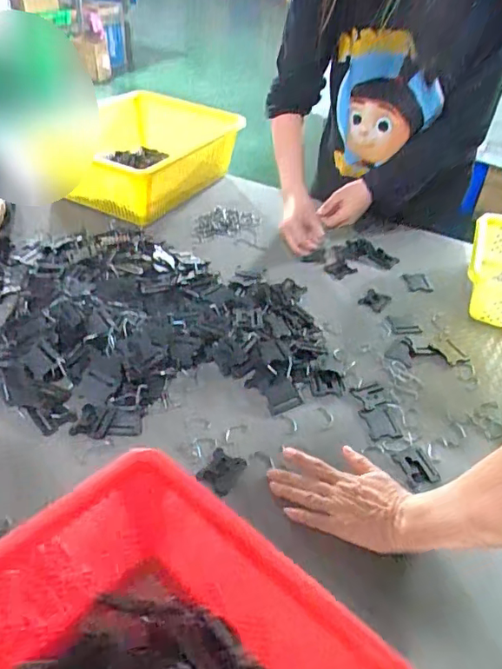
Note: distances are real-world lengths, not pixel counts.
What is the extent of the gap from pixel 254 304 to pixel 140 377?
241 mm

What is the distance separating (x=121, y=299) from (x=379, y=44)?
0.67 meters

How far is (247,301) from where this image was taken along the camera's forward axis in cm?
85.1

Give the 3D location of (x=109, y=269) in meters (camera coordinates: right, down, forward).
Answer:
(-0.234, -0.108, 0.865)

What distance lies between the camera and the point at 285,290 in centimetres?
90.1

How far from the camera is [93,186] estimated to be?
1.04 m

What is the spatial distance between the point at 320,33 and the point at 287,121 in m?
0.19

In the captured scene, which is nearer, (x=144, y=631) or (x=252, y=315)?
(x=144, y=631)

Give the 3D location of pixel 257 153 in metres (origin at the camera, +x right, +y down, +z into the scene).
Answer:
(0.031, -0.849, 2.443)

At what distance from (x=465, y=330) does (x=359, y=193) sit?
1.093ft

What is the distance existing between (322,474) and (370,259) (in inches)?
21.89

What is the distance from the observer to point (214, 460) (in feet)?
2.04

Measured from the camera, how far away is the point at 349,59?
1.02 meters

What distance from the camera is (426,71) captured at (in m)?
0.94

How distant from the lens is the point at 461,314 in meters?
0.92

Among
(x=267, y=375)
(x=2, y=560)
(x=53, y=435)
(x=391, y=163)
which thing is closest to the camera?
(x=2, y=560)

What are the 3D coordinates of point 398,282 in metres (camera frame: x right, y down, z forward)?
(0.277, -0.097, 0.980)

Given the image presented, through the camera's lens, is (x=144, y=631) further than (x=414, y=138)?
No

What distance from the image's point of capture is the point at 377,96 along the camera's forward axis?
101.3 cm

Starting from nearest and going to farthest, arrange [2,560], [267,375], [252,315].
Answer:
[2,560], [267,375], [252,315]

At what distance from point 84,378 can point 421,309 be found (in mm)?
570

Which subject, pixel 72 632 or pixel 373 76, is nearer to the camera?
pixel 72 632

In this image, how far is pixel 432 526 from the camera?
1.603 feet
